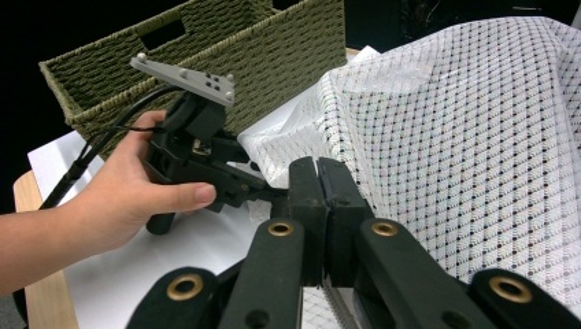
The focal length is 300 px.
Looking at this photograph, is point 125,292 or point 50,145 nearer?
point 125,292

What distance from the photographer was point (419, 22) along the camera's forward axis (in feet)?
5.592

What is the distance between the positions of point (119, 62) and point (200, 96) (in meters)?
0.372

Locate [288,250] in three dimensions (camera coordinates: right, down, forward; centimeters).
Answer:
(0.0, 1.9, 6.4)

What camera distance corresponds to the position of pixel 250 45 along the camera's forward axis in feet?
1.199

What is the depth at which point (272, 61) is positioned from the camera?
39.7cm

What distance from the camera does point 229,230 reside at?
0.998ft

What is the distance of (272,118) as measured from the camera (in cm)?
42.2

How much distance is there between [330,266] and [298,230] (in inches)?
0.69

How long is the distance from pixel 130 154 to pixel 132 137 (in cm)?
1.5

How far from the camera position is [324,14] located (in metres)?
0.417

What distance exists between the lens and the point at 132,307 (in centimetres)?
25.9

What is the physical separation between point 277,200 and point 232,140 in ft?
0.246

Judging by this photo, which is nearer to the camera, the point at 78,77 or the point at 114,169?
the point at 114,169

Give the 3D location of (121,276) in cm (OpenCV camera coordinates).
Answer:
(-16.2, 10.8, 28.4)

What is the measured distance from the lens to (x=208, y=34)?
576 mm

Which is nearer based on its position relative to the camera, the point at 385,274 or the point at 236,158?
the point at 385,274
